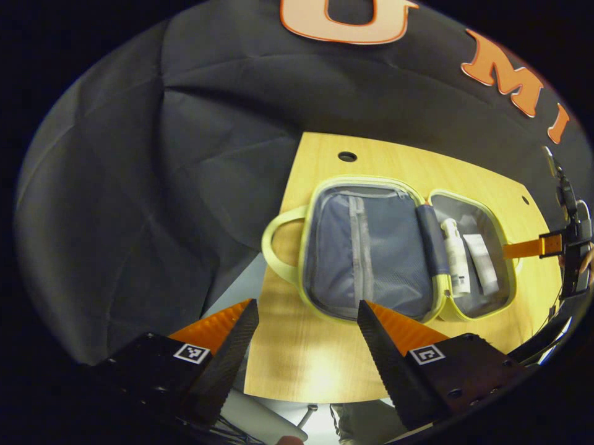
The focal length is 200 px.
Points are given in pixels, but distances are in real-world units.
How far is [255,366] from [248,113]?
2.397ft

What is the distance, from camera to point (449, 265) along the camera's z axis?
0.906 feet

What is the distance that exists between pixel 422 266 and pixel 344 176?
0.813 ft

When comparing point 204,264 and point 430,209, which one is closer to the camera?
point 430,209

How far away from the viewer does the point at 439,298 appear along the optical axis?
21.2 cm

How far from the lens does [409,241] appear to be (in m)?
0.31

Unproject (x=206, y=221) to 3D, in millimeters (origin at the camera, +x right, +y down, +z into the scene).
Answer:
(-404, -6, 824)

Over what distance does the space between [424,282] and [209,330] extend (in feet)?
0.99

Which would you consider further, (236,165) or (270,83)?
(236,165)

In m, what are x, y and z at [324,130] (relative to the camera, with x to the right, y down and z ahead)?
(0.091, -0.364, 0.613)

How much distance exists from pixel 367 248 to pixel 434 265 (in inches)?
4.79

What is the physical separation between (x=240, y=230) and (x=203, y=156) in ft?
1.50

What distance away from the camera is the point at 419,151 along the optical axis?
59.3 centimetres

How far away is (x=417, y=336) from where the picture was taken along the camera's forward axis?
0.257ft

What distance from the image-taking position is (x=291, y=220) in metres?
0.39

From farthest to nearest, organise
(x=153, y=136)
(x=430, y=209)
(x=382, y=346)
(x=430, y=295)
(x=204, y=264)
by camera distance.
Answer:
1. (x=204, y=264)
2. (x=153, y=136)
3. (x=430, y=209)
4. (x=430, y=295)
5. (x=382, y=346)

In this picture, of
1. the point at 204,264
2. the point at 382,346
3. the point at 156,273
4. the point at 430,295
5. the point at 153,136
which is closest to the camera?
the point at 382,346

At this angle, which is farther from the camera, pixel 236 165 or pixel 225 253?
pixel 225 253

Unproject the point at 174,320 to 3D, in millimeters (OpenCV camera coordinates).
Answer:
(-541, 477, 640)

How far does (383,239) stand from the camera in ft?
1.07

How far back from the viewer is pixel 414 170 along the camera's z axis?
51.6cm

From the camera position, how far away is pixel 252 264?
47.57 inches

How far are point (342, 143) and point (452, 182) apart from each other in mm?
400
